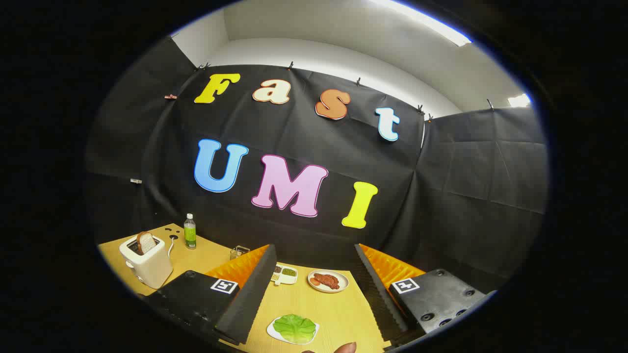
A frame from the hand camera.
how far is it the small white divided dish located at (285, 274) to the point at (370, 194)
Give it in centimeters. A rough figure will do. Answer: 68 cm
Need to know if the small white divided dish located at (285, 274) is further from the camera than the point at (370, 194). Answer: No
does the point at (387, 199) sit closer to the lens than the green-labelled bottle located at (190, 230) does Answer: No
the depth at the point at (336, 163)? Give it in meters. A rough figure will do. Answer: 0.88 m
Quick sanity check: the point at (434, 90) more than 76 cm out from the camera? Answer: Yes
